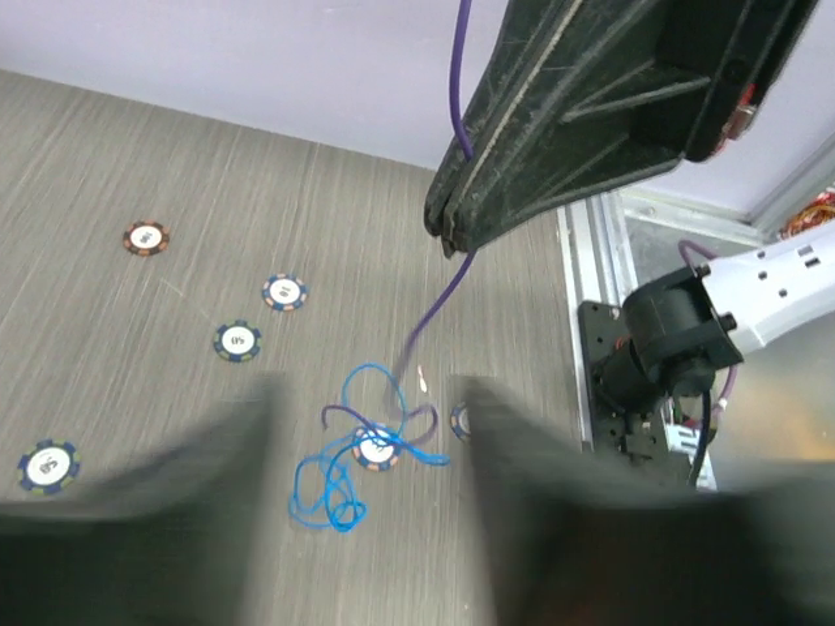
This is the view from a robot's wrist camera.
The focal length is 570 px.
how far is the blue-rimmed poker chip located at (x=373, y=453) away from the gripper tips 12.8 in
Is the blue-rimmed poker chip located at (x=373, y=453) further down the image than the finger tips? yes
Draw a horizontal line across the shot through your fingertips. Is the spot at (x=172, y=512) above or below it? below
